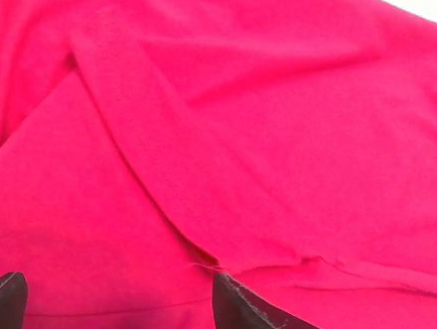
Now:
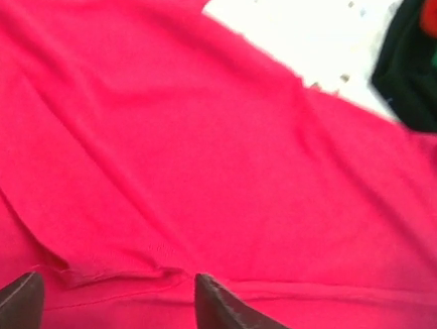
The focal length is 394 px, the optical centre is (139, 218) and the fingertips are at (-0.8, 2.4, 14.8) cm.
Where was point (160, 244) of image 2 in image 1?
[298, 232]
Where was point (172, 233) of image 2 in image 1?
[312, 222]
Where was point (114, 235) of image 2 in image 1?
[253, 226]
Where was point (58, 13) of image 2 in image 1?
[200, 2]
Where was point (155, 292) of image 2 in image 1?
[293, 279]
